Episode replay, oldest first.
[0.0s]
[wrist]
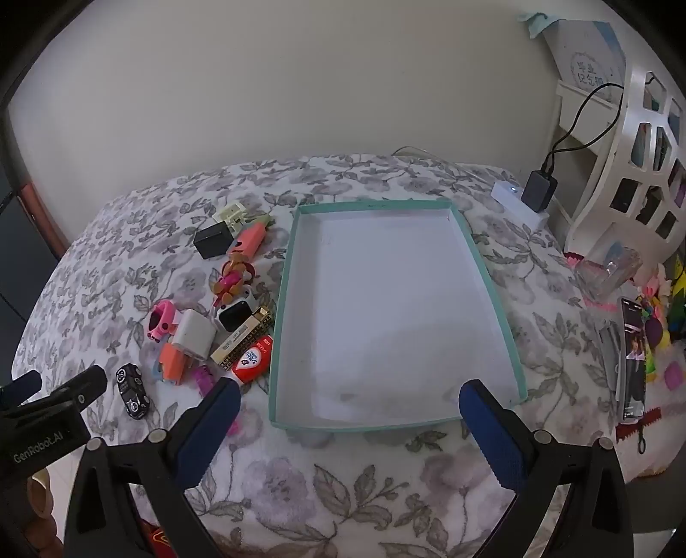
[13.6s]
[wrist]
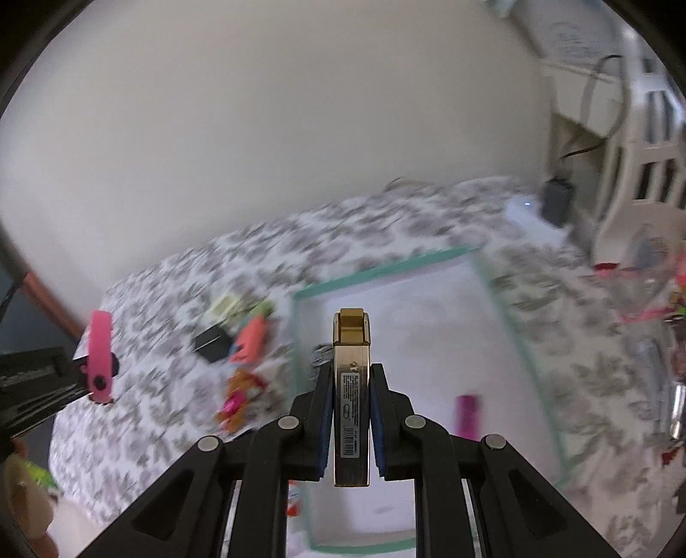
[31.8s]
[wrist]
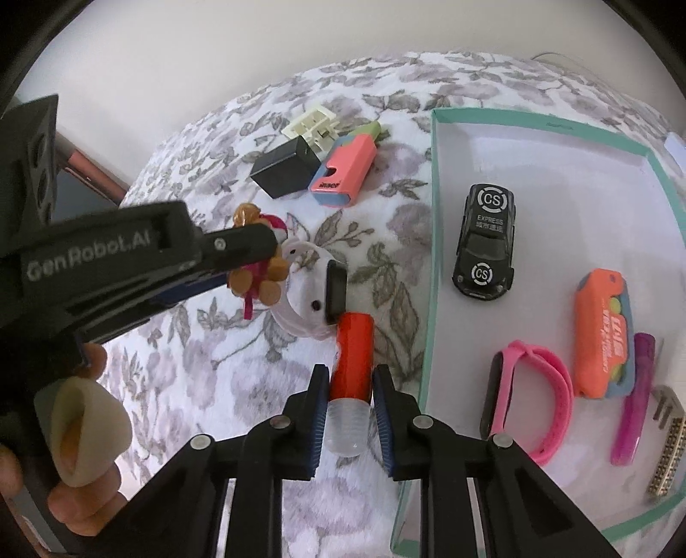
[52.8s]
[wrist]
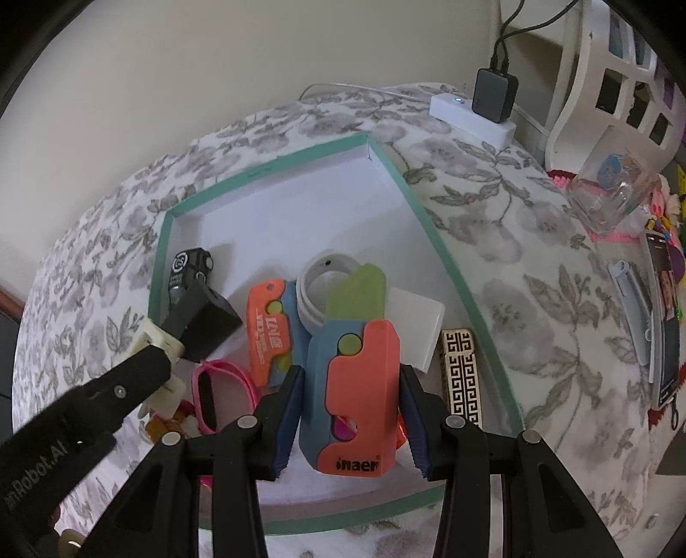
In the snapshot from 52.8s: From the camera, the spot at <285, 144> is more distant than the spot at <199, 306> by 137 mm.
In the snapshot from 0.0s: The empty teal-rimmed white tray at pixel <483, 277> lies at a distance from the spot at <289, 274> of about 229 mm.
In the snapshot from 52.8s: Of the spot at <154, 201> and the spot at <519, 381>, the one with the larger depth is the spot at <154, 201>.
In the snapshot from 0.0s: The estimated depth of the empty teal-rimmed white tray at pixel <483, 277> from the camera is 282 mm.
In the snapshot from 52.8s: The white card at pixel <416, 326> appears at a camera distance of 145 mm.
